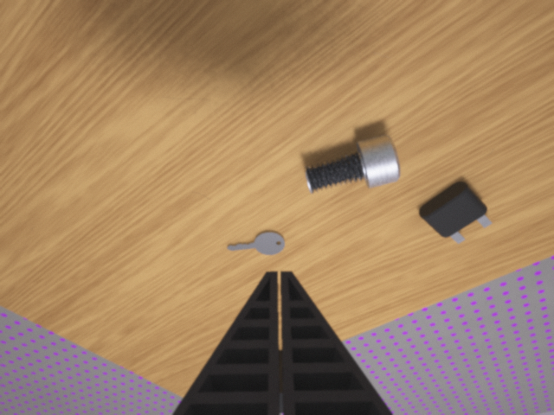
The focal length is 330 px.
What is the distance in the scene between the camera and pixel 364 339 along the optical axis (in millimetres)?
358

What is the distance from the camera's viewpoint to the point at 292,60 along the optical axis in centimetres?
19.1

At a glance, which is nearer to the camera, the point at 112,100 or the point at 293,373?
the point at 293,373

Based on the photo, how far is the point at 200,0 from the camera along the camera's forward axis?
17.4 cm

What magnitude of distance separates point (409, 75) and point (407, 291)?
0.199 metres

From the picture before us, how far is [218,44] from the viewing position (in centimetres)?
18.6

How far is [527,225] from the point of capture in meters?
0.264

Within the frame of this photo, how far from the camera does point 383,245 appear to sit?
0.277 metres

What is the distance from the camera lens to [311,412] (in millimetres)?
79

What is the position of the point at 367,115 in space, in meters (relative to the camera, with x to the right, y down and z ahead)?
(0.057, -0.058, 0.211)

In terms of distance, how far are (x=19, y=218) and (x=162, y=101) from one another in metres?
0.158

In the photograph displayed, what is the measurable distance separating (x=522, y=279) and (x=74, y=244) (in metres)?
0.393

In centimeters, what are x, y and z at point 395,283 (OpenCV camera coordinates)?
(10.8, 6.9, 30.4)

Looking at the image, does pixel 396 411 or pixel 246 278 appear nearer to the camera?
pixel 246 278

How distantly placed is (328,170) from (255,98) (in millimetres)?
64

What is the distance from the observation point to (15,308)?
32.3 centimetres

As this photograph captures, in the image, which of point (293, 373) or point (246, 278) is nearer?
point (293, 373)
